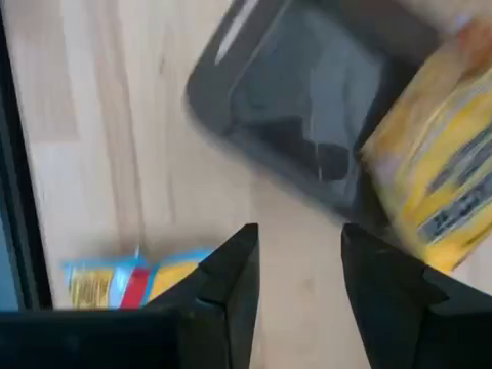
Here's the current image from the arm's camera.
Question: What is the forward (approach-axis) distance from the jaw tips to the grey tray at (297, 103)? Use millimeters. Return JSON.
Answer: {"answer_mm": 178}

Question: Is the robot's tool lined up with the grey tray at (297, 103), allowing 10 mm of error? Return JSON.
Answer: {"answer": false}

